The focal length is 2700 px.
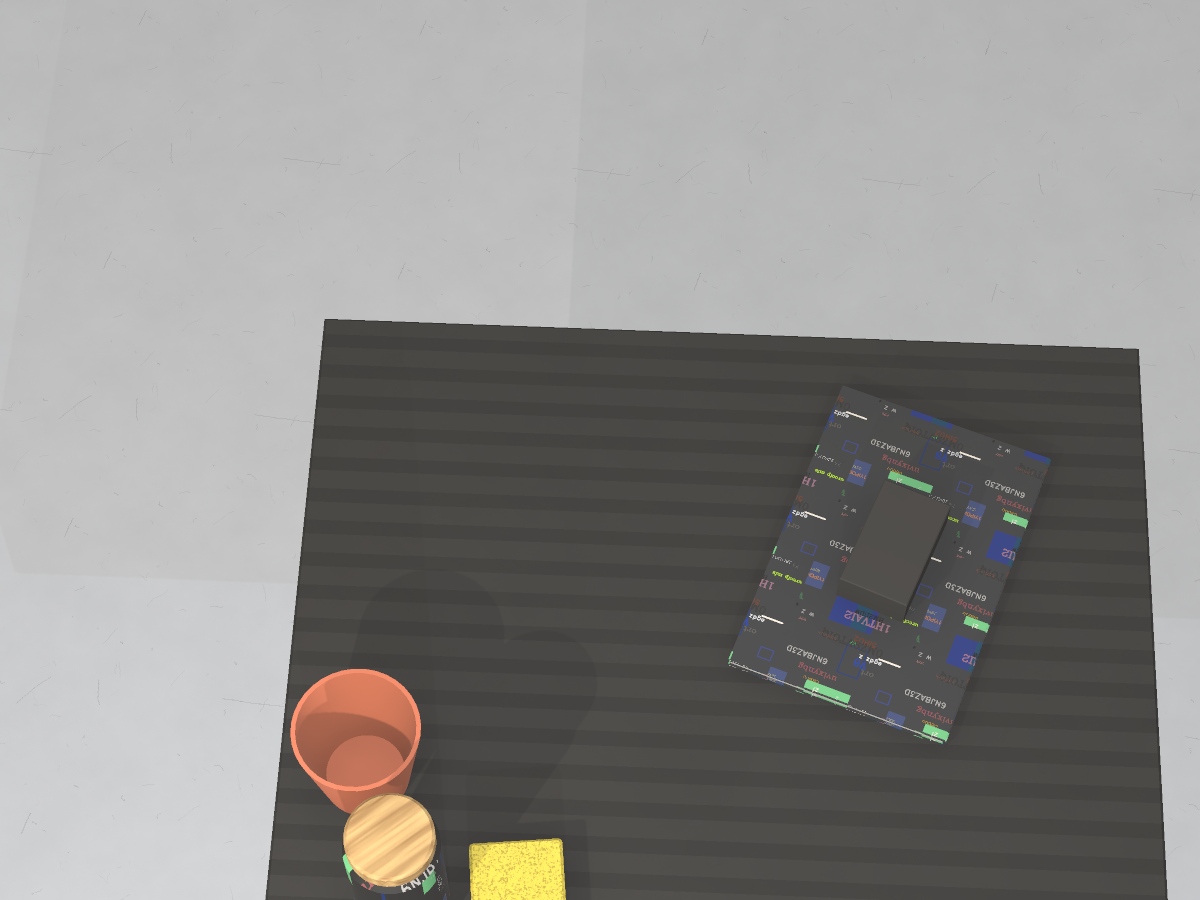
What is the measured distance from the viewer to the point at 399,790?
5.822ft

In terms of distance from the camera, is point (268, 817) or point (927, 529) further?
point (268, 817)

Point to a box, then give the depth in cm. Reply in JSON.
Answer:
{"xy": [893, 550], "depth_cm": 184.4}

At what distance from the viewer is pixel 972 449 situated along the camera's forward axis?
6.272 feet

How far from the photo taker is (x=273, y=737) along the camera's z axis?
2.551m

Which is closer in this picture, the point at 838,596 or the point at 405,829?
the point at 405,829

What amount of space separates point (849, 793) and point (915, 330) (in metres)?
1.015

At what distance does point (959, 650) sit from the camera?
1.843m

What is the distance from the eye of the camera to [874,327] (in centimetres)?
274.8

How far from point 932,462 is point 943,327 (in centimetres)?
85.9

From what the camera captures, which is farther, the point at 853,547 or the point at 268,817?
the point at 268,817

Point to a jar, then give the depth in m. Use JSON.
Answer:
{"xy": [394, 851], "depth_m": 1.642}

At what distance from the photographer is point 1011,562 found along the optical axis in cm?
187.3

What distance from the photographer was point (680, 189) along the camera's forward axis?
2822 mm

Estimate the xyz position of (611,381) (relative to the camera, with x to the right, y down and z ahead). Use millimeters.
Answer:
(8, -49, 1947)

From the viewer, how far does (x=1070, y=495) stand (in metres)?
1.905

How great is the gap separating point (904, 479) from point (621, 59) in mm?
1104

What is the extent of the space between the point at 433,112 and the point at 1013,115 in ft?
2.016

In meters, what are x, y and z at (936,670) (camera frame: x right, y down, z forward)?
(0.229, 0.150, 1.836)
